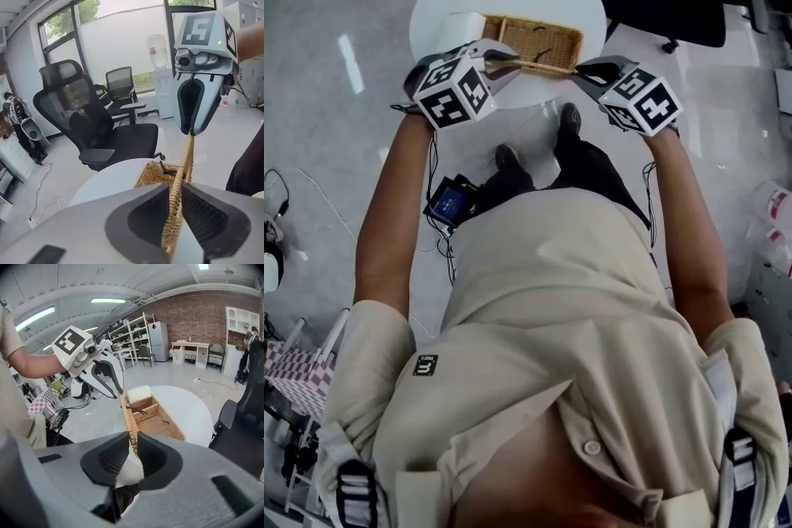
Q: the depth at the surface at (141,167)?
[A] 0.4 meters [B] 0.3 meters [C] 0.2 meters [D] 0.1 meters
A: A
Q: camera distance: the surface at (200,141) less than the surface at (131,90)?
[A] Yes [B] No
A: A
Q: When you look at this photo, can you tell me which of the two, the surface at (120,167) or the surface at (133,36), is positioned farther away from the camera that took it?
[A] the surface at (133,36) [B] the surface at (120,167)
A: A
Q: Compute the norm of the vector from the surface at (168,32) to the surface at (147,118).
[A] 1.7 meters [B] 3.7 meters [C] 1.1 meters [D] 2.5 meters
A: A
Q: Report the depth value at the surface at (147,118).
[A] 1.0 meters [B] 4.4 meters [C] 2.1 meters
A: C
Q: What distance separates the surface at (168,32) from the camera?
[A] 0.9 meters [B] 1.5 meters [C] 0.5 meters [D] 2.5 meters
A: B
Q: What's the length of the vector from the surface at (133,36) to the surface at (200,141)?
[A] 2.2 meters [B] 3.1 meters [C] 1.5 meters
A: A
